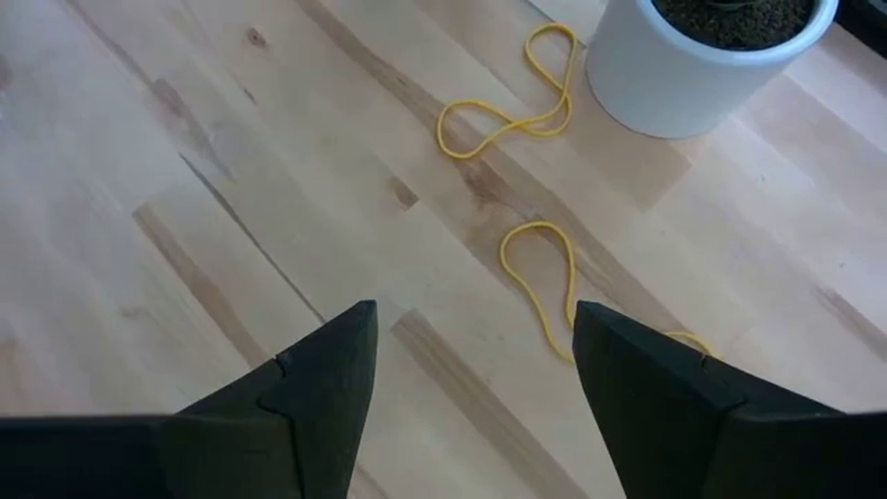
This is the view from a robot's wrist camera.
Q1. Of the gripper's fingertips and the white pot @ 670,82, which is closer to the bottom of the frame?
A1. the gripper's fingertips

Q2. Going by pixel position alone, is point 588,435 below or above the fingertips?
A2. below

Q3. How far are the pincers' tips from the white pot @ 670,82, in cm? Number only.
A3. 18.3

